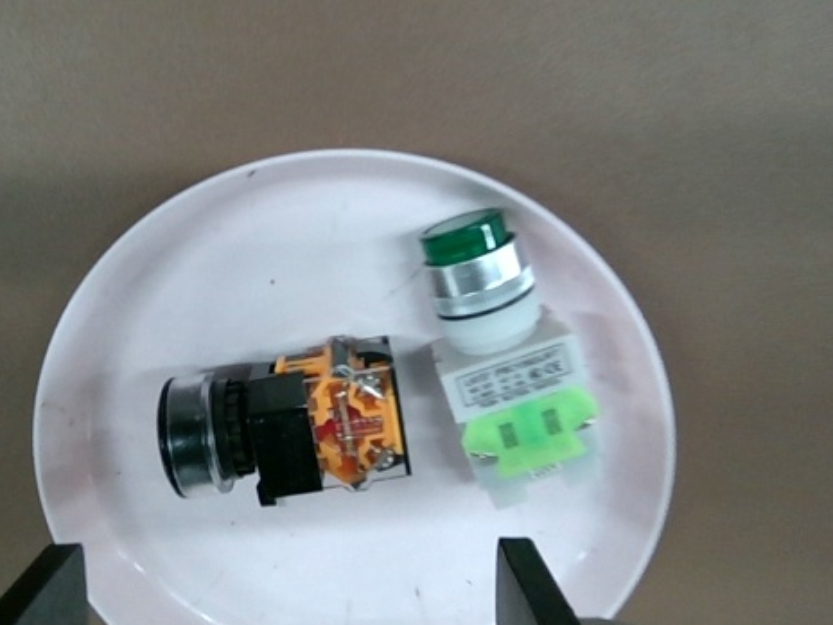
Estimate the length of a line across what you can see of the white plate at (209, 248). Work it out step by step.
Physical size ≈ 18.4 cm
Edge pixels: (33, 433), (675, 433)
Apparent size = 675 - 33 = 642 px
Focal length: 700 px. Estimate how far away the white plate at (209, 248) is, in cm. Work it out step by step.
Distance = focal length * physical size / apparent size = 700 * 18.4 / 642 = 20.1 cm
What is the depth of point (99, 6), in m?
0.190
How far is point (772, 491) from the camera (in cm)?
21.8
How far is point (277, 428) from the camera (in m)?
0.187
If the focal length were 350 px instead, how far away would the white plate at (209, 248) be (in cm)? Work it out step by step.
Distance = focal length * physical size / apparent size = 350 * 18.4 / 642 = 10.0 cm
